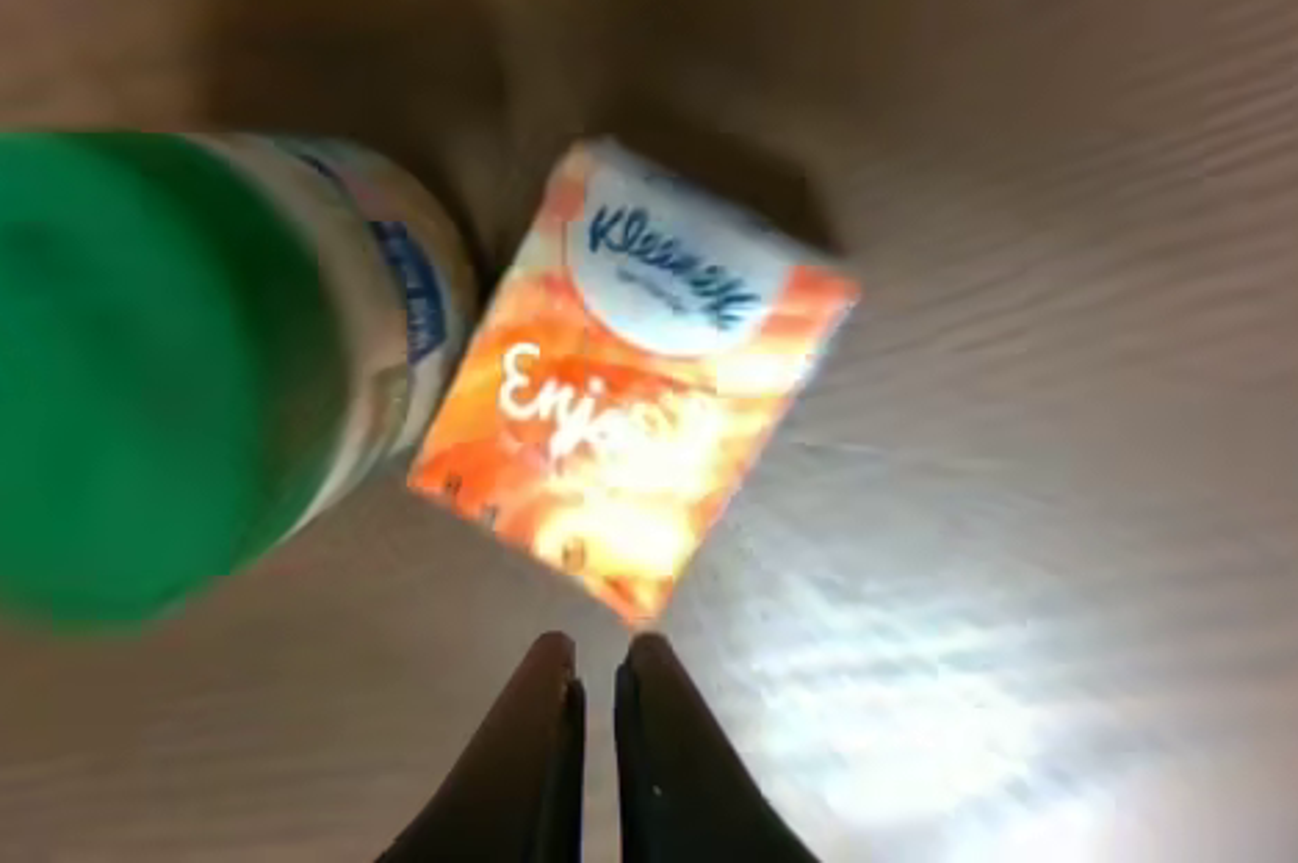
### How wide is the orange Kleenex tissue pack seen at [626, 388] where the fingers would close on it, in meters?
0.051

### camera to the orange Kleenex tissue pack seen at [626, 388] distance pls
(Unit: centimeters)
14.7

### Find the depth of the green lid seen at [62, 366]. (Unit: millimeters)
107

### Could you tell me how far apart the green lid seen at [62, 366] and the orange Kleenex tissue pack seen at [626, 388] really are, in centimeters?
8.0

